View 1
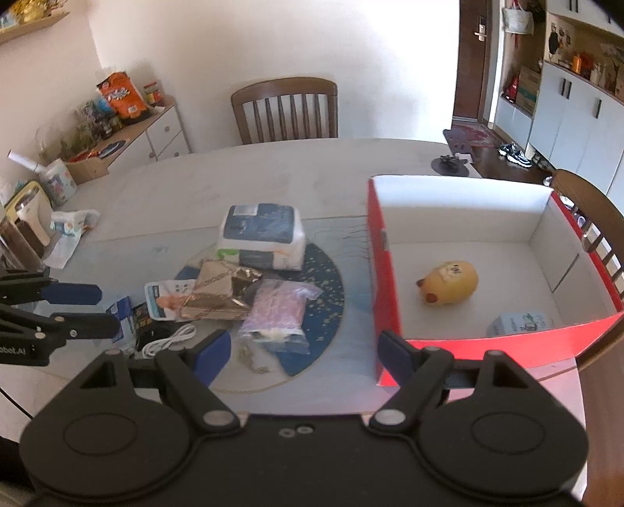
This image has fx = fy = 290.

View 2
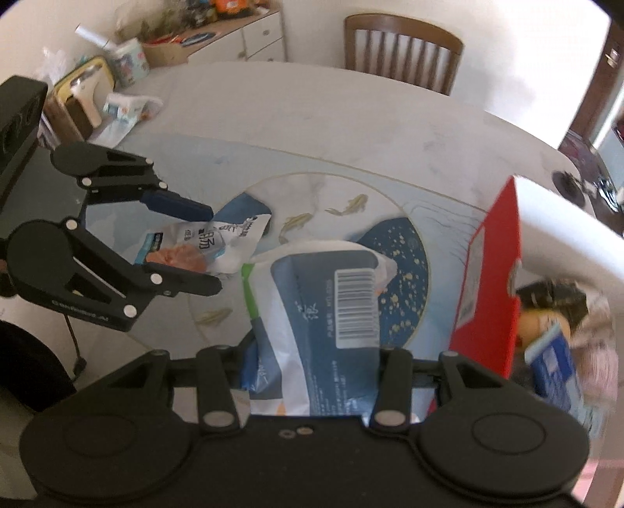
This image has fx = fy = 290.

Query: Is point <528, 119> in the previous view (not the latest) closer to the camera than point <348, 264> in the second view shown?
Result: No
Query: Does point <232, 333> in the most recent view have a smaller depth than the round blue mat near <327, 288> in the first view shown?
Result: Yes
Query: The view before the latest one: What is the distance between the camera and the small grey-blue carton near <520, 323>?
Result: 9.6 inches
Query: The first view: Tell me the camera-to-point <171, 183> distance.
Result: 23.0 inches
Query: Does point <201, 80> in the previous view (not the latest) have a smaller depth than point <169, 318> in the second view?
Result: No
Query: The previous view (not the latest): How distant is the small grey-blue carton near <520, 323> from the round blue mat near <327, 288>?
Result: 9.1 inches
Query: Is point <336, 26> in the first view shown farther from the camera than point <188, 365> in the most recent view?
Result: Yes
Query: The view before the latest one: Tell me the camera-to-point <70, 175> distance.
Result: 25.5 inches
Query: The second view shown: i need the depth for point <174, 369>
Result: 3.1 inches
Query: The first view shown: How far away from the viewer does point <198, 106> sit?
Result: 44.9 inches
